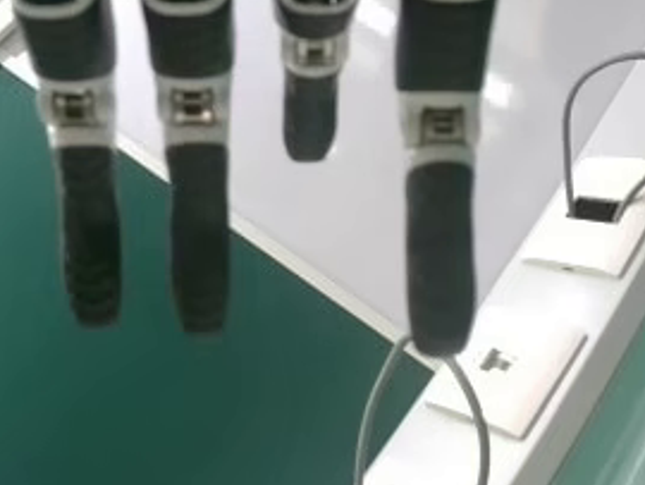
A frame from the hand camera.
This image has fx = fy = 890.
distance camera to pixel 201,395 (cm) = 64.3
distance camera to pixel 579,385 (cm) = 53.9
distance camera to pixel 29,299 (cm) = 65.4
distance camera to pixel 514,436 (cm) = 53.3
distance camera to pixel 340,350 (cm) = 66.8
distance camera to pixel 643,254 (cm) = 57.6
